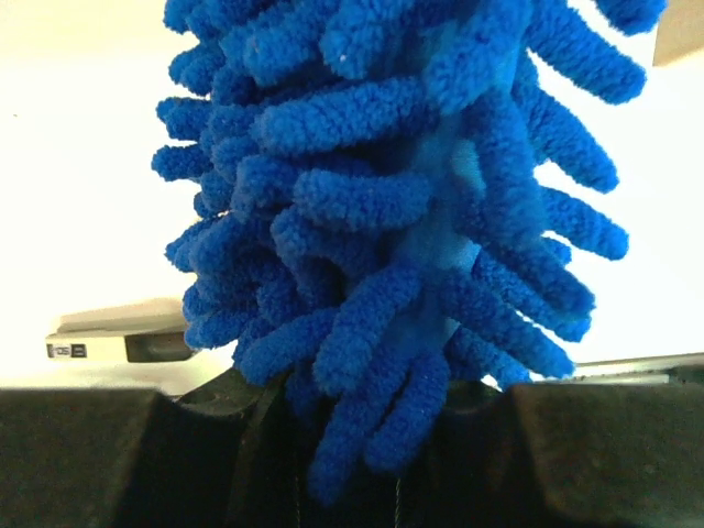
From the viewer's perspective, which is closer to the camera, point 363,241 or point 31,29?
point 363,241

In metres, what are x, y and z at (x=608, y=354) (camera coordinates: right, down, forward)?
(0.291, 0.103, 0.486)

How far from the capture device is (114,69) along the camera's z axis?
39.7 cm

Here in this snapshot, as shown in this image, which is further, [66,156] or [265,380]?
[66,156]

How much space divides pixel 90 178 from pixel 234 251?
15.59 inches

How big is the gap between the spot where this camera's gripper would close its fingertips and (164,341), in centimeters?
30.4

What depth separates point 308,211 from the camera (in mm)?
70

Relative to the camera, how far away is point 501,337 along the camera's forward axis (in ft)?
0.260

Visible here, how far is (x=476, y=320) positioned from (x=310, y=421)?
0.128 feet

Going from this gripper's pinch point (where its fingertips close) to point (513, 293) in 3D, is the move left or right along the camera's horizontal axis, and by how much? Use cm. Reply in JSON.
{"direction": "right", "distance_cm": 3.4}

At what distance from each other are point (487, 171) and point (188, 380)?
17.20 inches

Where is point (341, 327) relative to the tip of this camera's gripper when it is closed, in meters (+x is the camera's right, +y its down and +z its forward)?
(0.000, -0.007, -0.076)

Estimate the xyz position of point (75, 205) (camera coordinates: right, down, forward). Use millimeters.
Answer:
(-264, -56, 408)

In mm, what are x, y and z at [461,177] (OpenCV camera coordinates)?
(19, -15, 76)

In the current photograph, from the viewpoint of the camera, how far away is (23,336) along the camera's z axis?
0.419m

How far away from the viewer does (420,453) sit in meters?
0.071

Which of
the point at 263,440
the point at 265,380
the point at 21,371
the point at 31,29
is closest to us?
the point at 263,440

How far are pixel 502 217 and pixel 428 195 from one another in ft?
0.045

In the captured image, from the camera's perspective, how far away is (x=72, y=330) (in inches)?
16.55

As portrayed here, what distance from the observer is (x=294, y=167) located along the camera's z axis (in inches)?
3.02

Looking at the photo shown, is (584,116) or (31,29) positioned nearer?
(31,29)

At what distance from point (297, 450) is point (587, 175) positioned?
0.271ft

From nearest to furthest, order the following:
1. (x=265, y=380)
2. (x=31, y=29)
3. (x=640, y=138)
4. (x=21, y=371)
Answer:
(x=265, y=380), (x=31, y=29), (x=21, y=371), (x=640, y=138)

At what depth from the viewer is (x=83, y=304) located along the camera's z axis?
42.1cm

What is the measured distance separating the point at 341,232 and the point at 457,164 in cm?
2.3

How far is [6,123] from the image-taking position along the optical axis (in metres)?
0.393

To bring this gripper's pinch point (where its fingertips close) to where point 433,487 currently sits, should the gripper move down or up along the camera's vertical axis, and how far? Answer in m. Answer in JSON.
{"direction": "down", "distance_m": 0.017}
